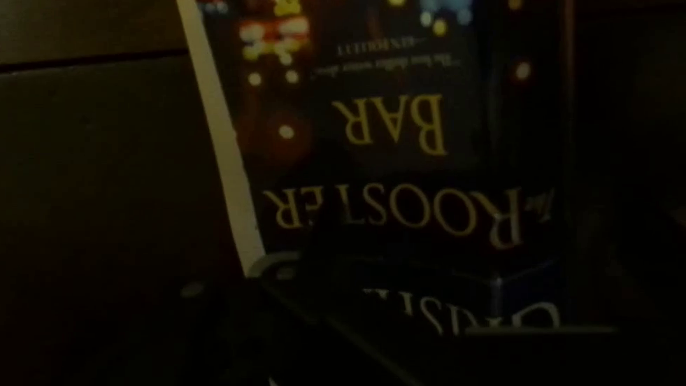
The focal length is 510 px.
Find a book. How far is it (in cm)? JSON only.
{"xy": [375, 10], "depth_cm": 13.0}
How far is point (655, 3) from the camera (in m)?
0.145
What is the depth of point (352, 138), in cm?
14.7
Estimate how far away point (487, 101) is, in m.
0.128
